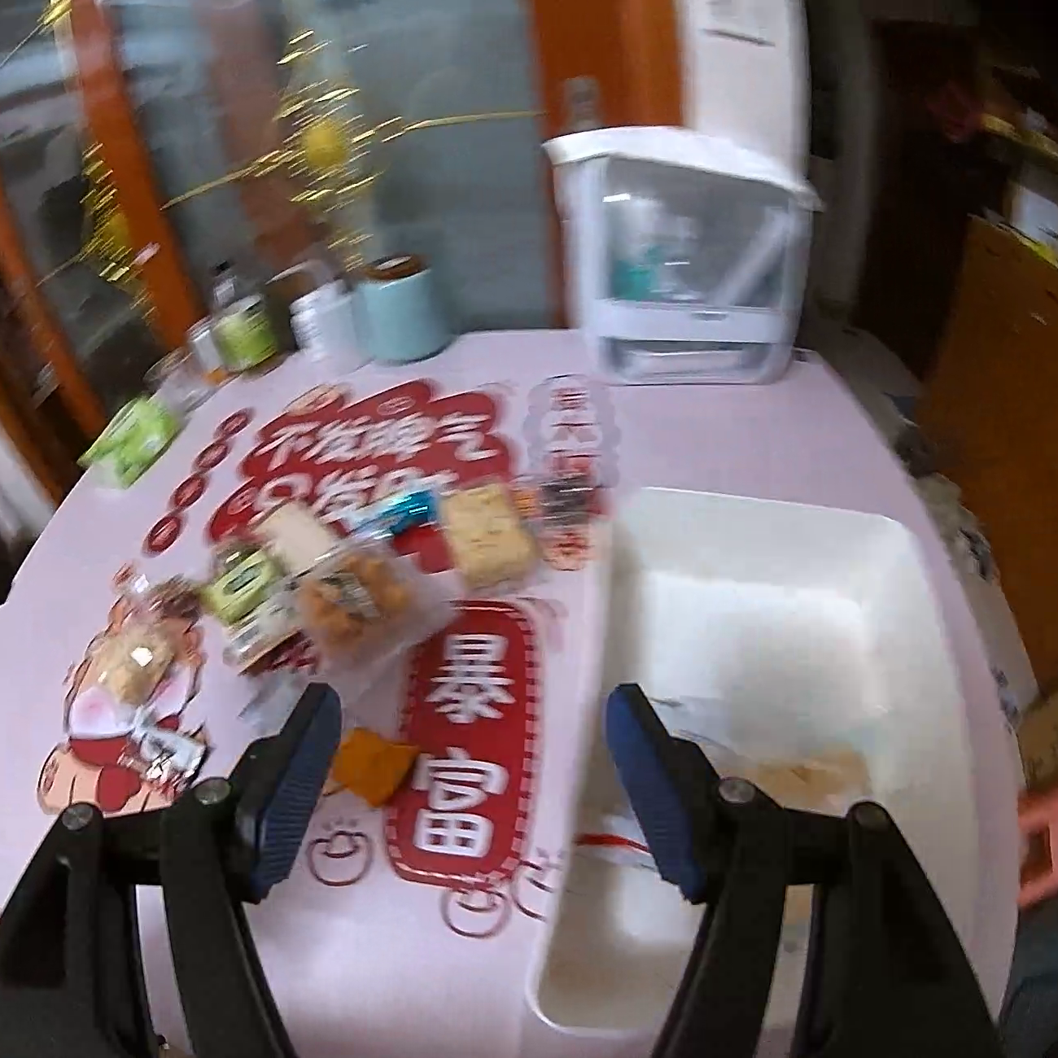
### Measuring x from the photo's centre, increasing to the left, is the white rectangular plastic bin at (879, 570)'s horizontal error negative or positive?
Negative

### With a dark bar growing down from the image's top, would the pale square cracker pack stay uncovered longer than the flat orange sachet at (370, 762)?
No

